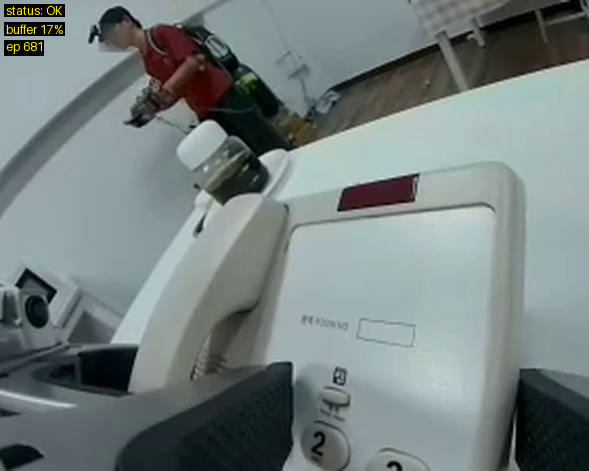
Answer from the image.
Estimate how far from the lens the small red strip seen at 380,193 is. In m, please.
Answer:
0.118 m
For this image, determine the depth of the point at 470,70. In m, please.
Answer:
1.789 m
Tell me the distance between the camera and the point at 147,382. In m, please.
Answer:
0.151 m
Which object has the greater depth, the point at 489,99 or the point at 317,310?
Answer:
the point at 489,99
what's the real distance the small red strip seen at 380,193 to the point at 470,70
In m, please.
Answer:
2.332 m
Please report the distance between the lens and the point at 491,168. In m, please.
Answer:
0.086 m
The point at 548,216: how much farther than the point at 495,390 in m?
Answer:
0.059 m
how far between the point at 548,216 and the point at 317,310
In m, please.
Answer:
0.127 m
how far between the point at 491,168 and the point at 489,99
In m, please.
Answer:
0.189 m
